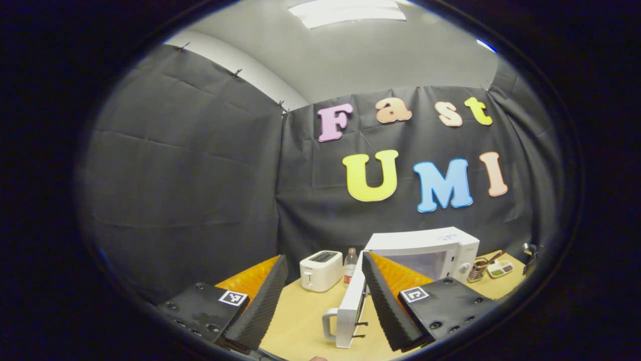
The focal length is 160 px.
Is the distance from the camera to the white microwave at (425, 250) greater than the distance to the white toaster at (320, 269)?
no
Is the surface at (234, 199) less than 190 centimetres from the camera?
yes
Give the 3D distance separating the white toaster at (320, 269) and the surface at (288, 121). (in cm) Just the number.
129.9
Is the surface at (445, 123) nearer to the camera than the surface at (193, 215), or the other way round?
surface at (193, 215)
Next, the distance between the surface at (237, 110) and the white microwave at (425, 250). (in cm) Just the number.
133.5
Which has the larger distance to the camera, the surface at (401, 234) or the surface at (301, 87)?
surface at (301, 87)
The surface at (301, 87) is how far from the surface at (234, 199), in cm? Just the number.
245.1
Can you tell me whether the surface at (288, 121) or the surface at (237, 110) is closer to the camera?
surface at (237, 110)
